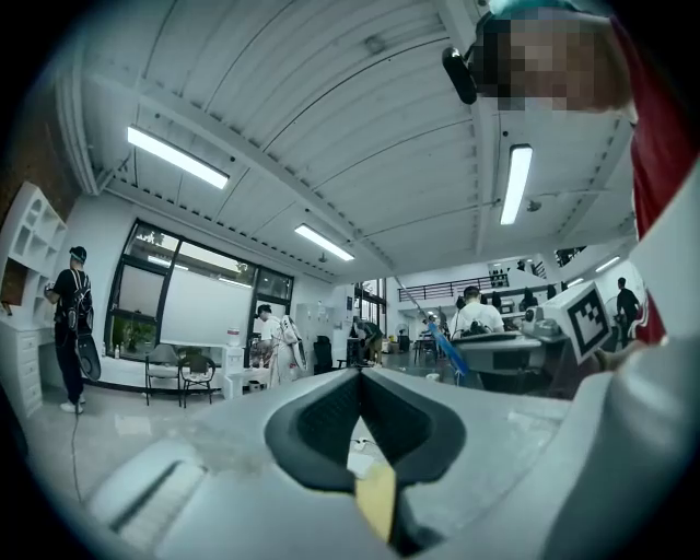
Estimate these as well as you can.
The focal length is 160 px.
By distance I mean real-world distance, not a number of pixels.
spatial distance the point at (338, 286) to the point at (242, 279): 270 cm.
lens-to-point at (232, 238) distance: 261 cm.
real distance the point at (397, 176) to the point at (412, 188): 27 cm.
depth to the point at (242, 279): 301 cm.
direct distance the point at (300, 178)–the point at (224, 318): 281 cm.
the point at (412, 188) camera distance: 177 cm.
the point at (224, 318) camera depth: 264 cm.
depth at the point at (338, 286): 499 cm.
